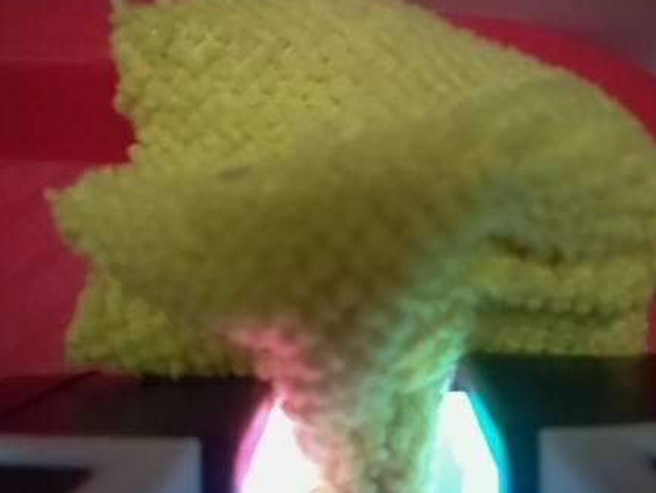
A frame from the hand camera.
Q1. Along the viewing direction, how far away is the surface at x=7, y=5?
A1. 6.5 centimetres

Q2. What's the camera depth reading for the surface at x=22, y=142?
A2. 7.3 centimetres

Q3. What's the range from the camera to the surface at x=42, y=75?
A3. 6.5 centimetres

